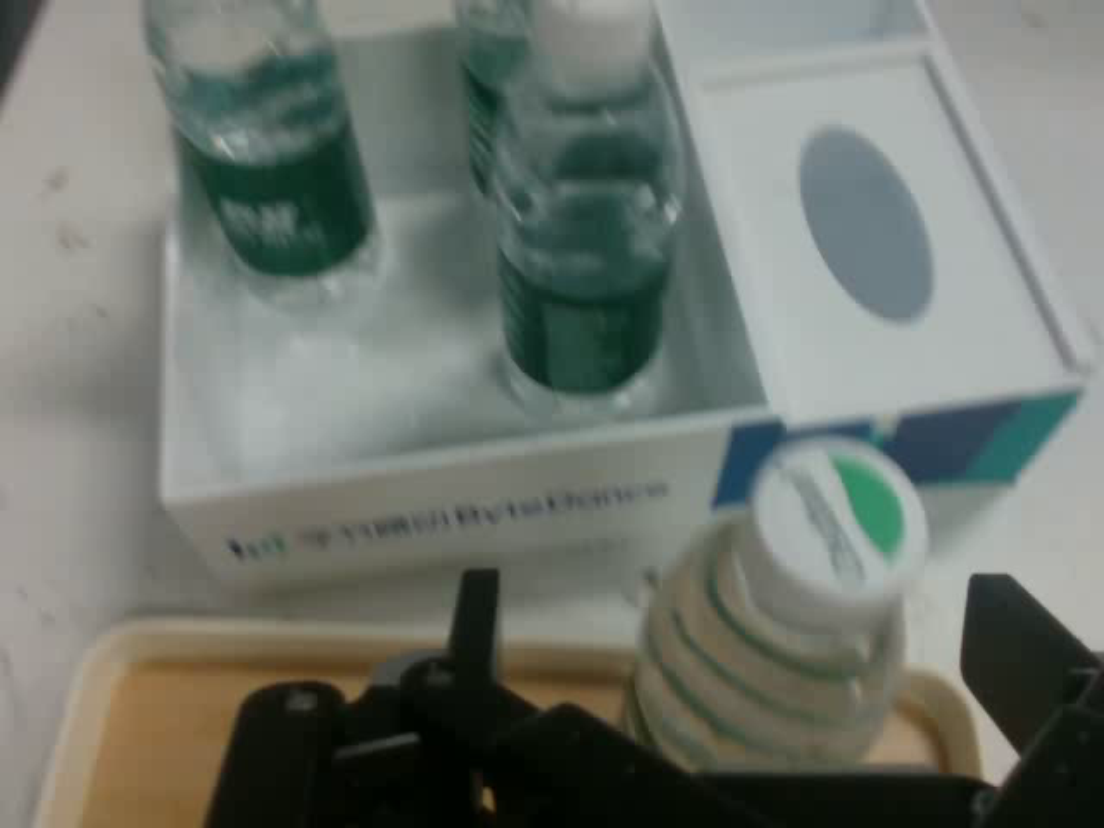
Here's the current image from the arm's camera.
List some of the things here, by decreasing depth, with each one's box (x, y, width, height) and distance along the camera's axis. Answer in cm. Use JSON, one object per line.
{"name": "beige wooden tray", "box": [34, 619, 948, 209], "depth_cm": 36.2}
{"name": "clear green-label water bottle", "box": [145, 0, 231, 304], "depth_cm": 33.7}
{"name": "bottle with white cap", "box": [493, 0, 190, 424], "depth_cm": 29.7}
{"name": "bottle with white cap", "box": [624, 438, 304, 333], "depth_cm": 20.2}

